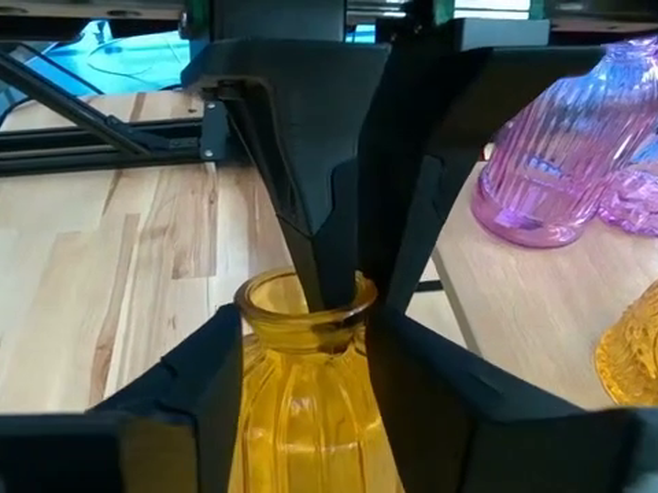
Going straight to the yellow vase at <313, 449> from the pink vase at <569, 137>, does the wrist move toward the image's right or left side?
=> left
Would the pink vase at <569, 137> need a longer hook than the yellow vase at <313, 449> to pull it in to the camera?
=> yes
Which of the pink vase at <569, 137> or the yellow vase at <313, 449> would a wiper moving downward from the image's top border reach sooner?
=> the pink vase
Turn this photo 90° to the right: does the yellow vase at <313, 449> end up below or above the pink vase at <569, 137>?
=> above
